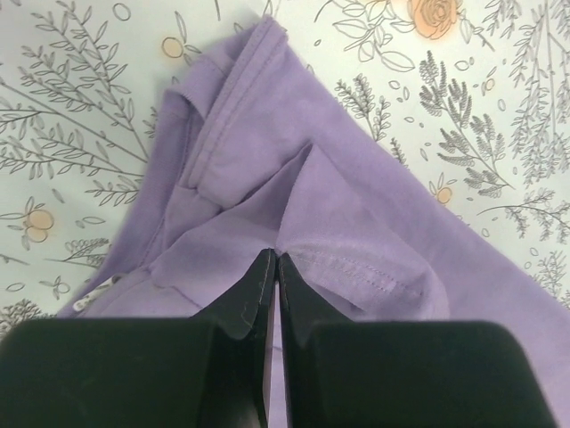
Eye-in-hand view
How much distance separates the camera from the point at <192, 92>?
5.6 inches.

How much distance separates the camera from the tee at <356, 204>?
7.5 inches.

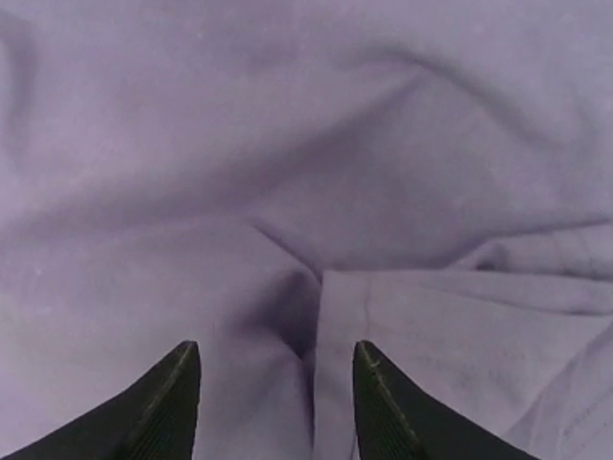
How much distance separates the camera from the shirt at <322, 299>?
7.4 inches.

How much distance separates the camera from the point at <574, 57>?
7.2 inches.

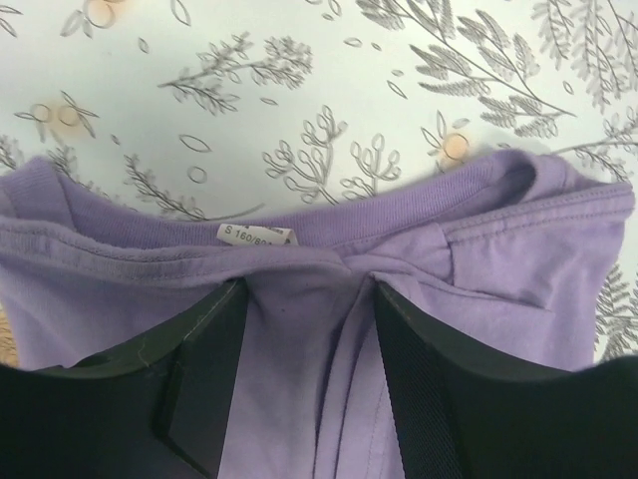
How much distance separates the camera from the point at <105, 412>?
2.0 inches.

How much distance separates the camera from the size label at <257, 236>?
5.8 inches.

